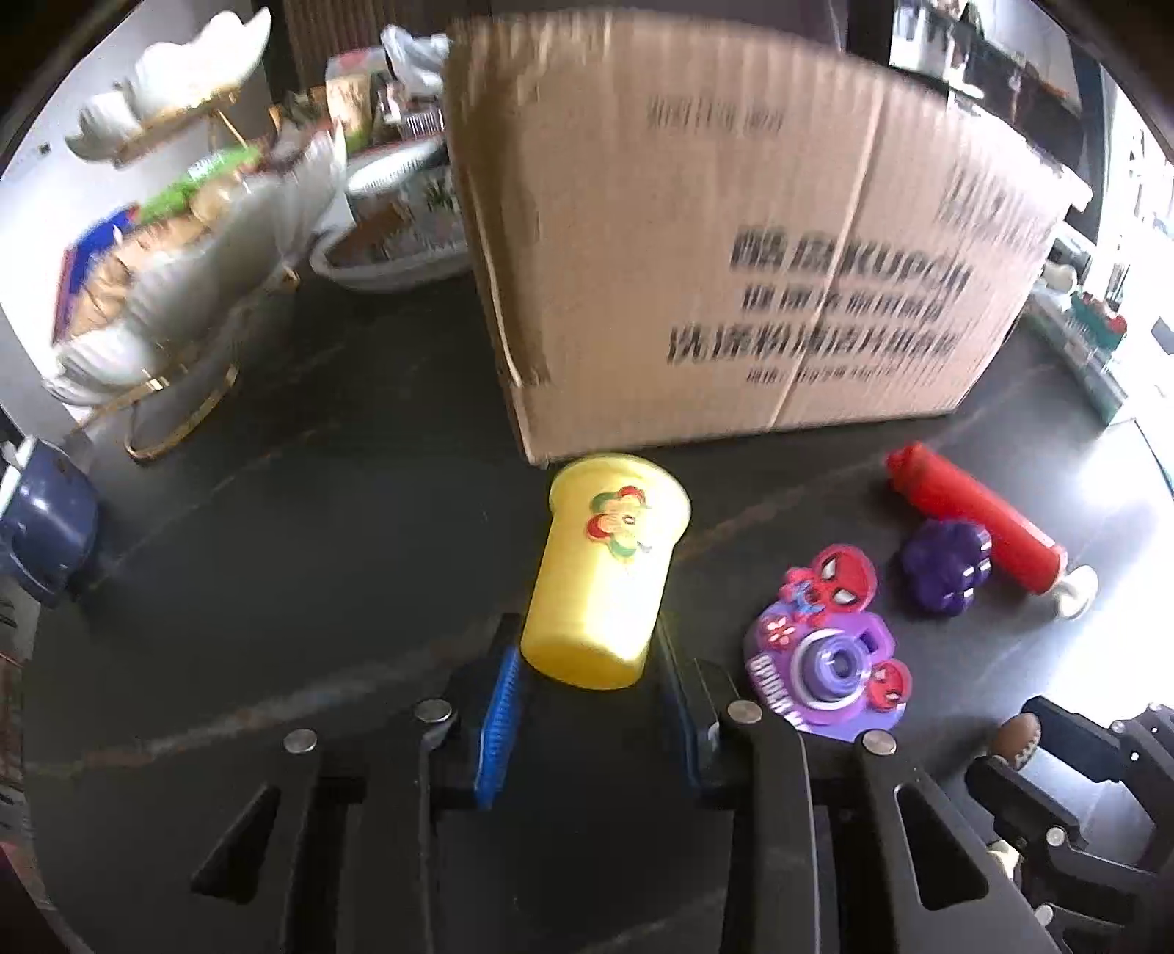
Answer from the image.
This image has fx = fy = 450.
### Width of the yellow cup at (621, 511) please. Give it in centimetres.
~3.2 cm

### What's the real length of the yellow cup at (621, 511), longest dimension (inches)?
~2.6 in

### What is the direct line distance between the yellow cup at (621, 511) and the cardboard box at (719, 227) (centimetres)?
~8.1 cm

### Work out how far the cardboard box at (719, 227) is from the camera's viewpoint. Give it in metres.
~0.096 m

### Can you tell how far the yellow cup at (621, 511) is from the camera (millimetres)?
~120 mm

